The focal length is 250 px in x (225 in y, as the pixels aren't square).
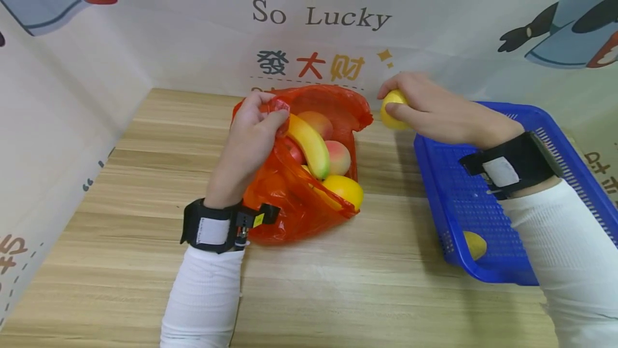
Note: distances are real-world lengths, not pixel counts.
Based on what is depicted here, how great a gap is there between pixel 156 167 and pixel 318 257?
13.81 inches

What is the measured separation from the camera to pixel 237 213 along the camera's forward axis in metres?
0.28

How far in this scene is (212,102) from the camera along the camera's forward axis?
22.32 inches

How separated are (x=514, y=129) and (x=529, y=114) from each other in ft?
1.07

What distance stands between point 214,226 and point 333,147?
0.25m

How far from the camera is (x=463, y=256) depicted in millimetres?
318

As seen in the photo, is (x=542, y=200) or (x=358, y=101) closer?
(x=542, y=200)

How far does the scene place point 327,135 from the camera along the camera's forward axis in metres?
0.48

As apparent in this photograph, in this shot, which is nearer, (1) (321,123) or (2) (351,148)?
(1) (321,123)

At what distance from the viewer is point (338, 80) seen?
20.25 inches

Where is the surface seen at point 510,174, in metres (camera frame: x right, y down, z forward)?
(0.186, 0.002, 0.240)

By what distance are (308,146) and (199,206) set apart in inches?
7.70

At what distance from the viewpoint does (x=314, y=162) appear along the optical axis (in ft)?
1.28

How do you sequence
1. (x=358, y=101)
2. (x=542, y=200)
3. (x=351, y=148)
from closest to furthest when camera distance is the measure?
(x=542, y=200) < (x=358, y=101) < (x=351, y=148)

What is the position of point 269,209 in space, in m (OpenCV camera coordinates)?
(-0.061, 0.053, 0.324)

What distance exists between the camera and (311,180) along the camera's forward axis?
343mm

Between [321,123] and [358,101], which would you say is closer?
[358,101]

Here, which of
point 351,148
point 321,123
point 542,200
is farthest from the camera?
point 351,148

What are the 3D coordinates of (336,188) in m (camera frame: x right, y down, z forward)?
(0.032, 0.027, 0.398)

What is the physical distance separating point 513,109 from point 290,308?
1.849 feet

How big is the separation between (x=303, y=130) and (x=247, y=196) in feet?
0.48

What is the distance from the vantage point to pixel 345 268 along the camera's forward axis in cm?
39.9

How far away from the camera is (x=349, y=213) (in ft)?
1.26
